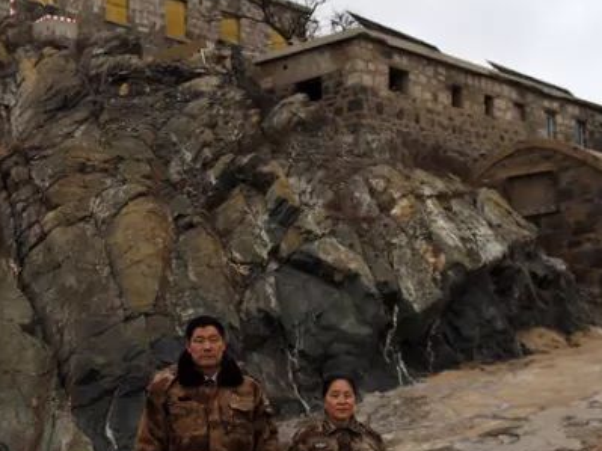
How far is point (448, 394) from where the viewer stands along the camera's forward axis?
14.7 m

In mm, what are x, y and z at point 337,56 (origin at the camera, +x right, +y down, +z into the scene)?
(629, -3167, 20180)

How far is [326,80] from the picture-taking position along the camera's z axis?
66.6 ft

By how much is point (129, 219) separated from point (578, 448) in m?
7.02

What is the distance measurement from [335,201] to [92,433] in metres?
6.13

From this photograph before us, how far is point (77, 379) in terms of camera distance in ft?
43.5

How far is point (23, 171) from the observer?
51.9 ft

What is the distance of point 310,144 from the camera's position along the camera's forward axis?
60.4ft

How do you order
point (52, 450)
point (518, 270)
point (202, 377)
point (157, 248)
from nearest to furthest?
point (202, 377) < point (52, 450) < point (157, 248) < point (518, 270)

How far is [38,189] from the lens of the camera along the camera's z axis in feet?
51.0

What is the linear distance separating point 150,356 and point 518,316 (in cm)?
673

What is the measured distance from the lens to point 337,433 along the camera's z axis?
5.60 m

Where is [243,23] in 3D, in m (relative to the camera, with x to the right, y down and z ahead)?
(-1.51, -5.20, 27.27)

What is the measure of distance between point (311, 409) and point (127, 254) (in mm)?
3389

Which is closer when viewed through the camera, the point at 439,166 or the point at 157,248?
the point at 157,248

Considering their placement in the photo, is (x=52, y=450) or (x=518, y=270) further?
(x=518, y=270)

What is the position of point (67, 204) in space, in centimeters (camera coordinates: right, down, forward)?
(-346, -32, 1525)

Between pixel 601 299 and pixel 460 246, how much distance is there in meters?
3.78

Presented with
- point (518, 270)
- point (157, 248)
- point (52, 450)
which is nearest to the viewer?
point (52, 450)

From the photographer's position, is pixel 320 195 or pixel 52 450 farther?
pixel 320 195

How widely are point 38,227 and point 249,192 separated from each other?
11.9 feet

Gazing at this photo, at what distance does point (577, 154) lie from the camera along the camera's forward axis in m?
20.6

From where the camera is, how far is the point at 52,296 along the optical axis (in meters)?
14.2
